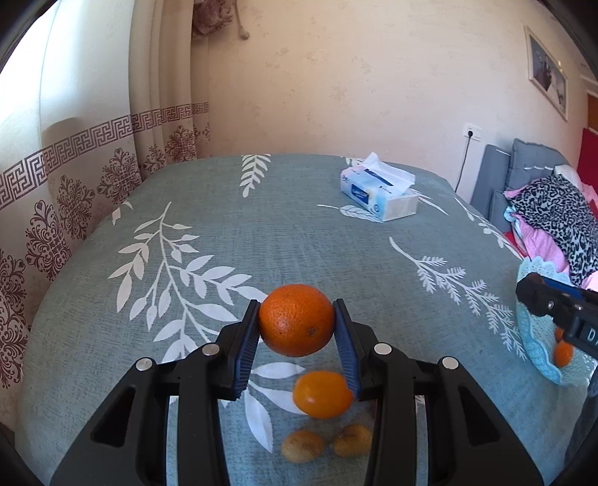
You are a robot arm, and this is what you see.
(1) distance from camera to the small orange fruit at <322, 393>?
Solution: Approximately 13.1 cm.
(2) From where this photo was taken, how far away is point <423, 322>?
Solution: Approximately 20.8 cm.
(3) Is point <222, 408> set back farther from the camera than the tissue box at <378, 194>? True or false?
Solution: False.
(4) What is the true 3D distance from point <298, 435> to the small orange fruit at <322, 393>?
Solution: Approximately 3.5 cm.
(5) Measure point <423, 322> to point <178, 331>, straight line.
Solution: Approximately 24.6 cm.
